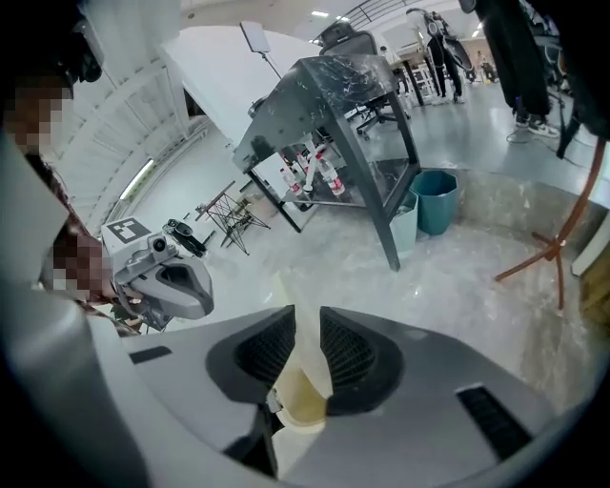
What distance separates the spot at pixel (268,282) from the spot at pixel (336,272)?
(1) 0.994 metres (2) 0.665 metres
2
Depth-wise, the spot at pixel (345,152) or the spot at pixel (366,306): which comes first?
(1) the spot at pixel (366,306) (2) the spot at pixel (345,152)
2
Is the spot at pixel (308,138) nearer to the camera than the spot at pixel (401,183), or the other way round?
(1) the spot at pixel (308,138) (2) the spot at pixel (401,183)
2
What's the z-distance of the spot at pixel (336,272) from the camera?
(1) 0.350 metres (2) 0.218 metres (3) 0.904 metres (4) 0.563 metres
3
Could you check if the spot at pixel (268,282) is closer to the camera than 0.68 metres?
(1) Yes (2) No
2
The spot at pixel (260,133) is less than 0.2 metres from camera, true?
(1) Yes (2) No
2
